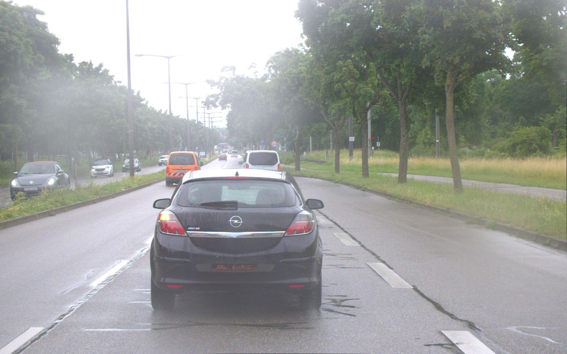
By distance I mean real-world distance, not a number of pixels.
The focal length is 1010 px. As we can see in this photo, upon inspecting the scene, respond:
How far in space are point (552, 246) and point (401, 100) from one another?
29926 mm

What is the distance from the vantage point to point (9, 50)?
5768cm

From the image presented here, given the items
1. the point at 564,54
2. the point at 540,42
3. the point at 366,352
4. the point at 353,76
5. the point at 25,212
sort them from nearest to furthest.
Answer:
the point at 366,352 → the point at 564,54 → the point at 540,42 → the point at 25,212 → the point at 353,76

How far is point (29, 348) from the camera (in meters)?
8.24

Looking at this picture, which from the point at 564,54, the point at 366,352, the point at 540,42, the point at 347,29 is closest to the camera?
the point at 366,352

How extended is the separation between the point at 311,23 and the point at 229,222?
37103 mm

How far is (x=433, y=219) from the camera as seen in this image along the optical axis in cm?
2595

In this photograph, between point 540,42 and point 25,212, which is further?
point 25,212

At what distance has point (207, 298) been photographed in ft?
29.4

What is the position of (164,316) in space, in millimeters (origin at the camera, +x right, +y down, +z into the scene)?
(-1038, 1259, 8958)

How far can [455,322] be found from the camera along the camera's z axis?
968 cm

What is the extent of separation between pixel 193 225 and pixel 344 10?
1553 inches

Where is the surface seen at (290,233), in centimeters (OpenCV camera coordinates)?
(8, 53, 904)

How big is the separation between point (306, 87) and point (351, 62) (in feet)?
77.9

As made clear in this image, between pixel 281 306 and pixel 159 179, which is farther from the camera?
pixel 159 179

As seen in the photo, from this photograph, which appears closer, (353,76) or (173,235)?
(173,235)

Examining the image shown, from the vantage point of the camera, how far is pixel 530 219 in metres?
21.5

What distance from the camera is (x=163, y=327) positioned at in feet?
29.3

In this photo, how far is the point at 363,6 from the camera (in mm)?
42383

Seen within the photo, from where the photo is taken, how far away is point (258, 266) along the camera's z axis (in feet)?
29.2

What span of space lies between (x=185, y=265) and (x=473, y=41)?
23.6 meters

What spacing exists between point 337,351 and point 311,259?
935 mm

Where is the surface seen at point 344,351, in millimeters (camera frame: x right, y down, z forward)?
(522, 1483, 8456)
